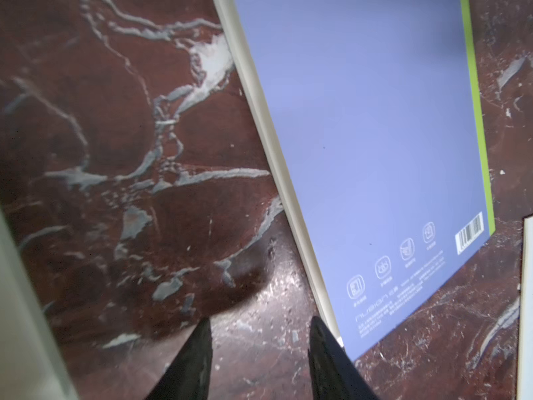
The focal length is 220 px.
> If a person has spotted the notebook located at column 359, row 79, is looking rightward in the picture the right advice for finding the page located at column 1, row 360?
No.
> Would a small rightward step of the gripper, as seen by the wrist camera, shrink its side-to-side gap to the page located at column 1, row 360?
No.
